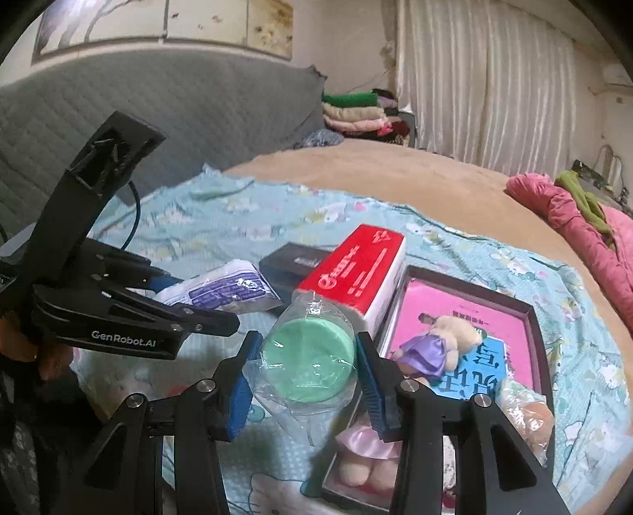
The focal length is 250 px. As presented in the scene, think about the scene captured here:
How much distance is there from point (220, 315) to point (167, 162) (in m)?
0.765

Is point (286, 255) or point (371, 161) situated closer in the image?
point (286, 255)

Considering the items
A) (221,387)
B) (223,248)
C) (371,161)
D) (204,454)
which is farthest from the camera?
(371,161)

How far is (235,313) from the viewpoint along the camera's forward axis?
6.84 inches

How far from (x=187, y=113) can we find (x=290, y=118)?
2.439 feet

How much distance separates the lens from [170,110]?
2.106 ft

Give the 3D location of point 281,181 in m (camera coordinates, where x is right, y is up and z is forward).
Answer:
(-0.107, 0.236, 0.749)

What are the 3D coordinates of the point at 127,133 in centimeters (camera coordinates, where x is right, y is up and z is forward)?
(-7.8, 5.4, 7.3)

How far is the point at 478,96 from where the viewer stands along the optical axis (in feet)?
5.961

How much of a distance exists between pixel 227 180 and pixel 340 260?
601 millimetres

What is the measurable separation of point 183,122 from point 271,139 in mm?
556

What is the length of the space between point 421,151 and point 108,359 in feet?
5.993

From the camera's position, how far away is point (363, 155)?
1.177m

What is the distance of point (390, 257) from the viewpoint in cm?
27.6

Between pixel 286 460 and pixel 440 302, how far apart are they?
273mm

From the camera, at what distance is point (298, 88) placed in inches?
53.99

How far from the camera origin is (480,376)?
21.6 cm

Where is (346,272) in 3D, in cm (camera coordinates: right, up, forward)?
(3.0, -1.5, 24.4)

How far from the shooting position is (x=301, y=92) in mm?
1400

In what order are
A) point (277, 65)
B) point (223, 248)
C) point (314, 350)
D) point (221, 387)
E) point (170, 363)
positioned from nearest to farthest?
point (221, 387)
point (314, 350)
point (170, 363)
point (223, 248)
point (277, 65)

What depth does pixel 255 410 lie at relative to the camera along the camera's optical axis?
0.199 metres

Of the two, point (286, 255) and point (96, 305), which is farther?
point (286, 255)

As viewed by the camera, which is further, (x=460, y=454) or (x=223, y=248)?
(x=223, y=248)
